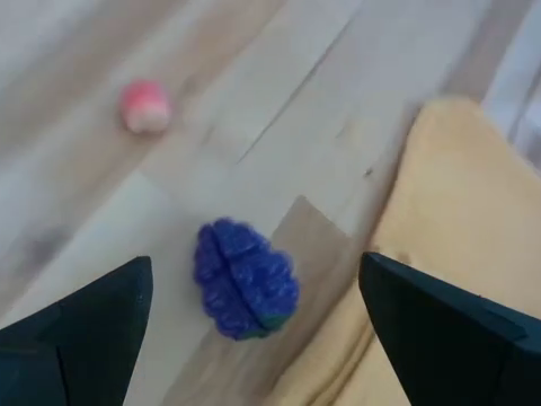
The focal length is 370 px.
Along the viewing direction, how far away is the small pink wrinkled toy fruit at pixel (143, 100), in cm?
~18.7 centimeters
Quick one: lateral offset from the jaws to the small pink wrinkled toy fruit at pixel (143, 100), in cm?
Left by 5.0 centimeters
Gripper vs the small pink wrinkled toy fruit at pixel (143, 100) in the camera picture: move up or move down to point straight at it?
Up
